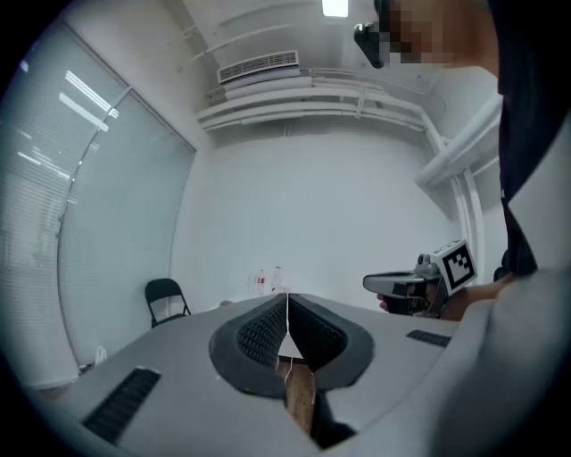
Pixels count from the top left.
Where along the depth axis is the point at x=232, y=126, counting from the camera? 193 cm
Distance of the point at x=300, y=249 relative to the point at x=207, y=243? 111 cm
Is the point at x=221, y=239 more than 94 cm from where the picture was taken? Answer yes or no. yes
Depth estimate for the point at x=187, y=164, please. 141 cm
Please compute the straight-line distance between the point at x=191, y=136 and the point at x=221, y=239. 145 cm
Checking: how far is the point at x=201, y=113 from my camera right now? 129 cm
From the point at x=187, y=164, how far is the point at x=201, y=113? 74 cm
